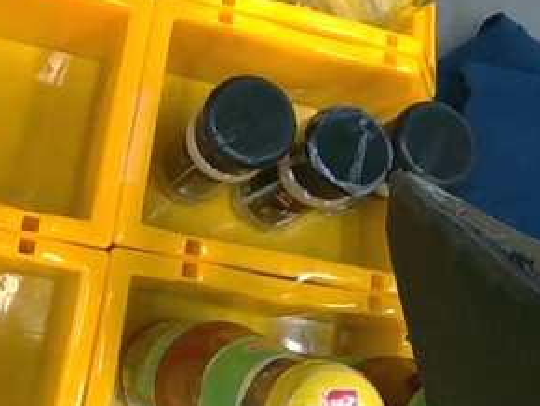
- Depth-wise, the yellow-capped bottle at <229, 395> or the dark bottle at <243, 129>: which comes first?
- The yellow-capped bottle
